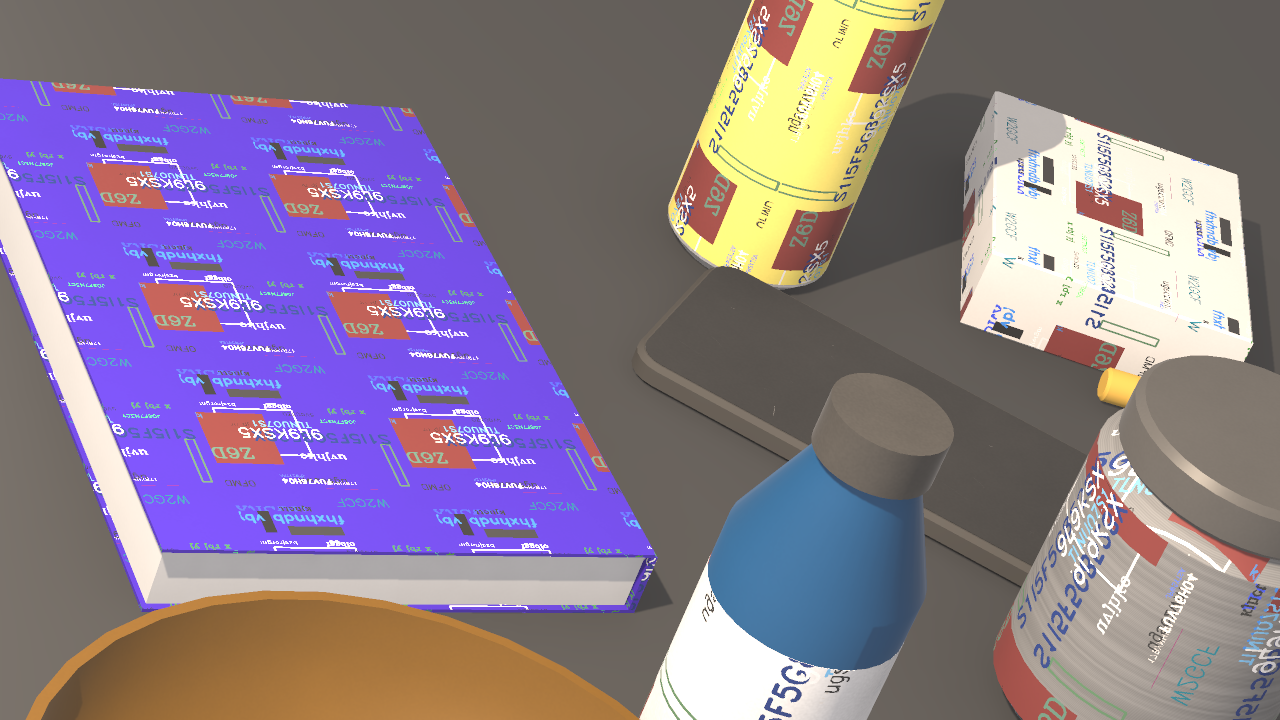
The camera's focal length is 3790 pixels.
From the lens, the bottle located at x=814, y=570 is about 865 mm away.
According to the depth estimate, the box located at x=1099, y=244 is 1198 mm from the camera.
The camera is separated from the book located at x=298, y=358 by 1016 mm.
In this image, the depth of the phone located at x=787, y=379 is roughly 1112 mm.
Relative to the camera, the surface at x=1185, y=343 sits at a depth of 1183 mm.
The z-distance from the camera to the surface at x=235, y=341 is 1013 mm.
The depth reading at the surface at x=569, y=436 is 1029 mm.
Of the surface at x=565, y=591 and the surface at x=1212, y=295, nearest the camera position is the surface at x=565, y=591.
